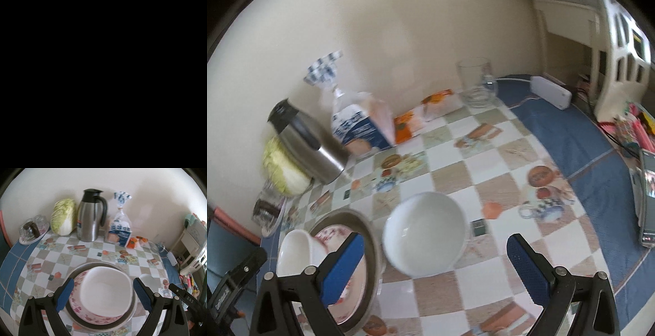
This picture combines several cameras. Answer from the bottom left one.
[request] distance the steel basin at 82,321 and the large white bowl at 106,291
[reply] Roughly 105mm.
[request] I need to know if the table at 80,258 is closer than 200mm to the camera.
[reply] No.
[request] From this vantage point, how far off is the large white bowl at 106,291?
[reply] Roughly 185mm.
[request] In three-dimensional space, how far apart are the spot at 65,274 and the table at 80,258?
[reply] Roughly 98mm.
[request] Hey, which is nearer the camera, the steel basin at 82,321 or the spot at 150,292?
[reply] The spot at 150,292.
